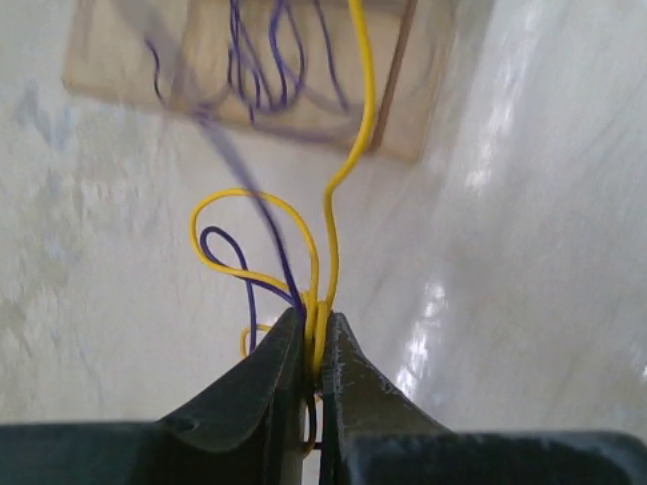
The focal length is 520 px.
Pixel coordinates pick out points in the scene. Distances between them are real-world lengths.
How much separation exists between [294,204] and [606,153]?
144mm

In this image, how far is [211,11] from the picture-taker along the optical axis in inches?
11.23

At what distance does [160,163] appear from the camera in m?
0.303

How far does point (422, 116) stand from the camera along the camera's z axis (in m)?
0.237

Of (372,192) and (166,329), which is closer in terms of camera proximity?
(372,192)

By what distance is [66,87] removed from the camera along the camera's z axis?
335mm

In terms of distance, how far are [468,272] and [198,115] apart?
16.9 cm

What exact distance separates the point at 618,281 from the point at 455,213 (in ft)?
0.235

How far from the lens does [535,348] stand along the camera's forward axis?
0.218 m

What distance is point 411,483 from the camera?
3.2 cm

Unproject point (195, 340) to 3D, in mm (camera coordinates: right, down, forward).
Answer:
(-71, 54, 293)

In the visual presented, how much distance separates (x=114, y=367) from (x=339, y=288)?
157mm

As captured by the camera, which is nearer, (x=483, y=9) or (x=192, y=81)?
(x=483, y=9)

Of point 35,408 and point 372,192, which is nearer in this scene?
point 372,192

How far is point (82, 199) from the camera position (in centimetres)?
33.0

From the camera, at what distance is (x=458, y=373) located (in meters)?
0.232

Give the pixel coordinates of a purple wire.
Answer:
[252,300]

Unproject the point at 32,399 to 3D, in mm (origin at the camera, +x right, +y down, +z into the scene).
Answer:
(-192, 103, 349)
